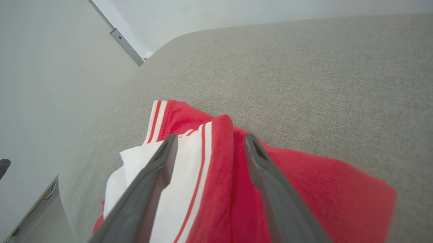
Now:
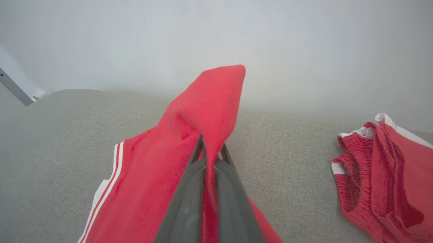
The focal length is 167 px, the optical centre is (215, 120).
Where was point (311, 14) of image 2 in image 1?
out of view
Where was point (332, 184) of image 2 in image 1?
out of view
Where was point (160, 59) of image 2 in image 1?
out of view
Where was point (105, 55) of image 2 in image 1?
out of view
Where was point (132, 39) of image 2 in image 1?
out of view
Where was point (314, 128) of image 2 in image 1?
out of view
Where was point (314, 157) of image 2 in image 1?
out of view
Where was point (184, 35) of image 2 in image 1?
out of view
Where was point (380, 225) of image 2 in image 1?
out of view
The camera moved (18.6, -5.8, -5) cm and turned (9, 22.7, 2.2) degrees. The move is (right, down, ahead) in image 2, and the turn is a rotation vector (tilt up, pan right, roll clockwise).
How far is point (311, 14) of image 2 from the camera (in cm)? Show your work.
Same point in image 1: out of view, so can't triangulate
Depth ≈ 30.2 cm
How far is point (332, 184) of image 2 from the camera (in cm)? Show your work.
Same point in image 1: out of view, so can't triangulate
Depth ≈ 19.9 cm
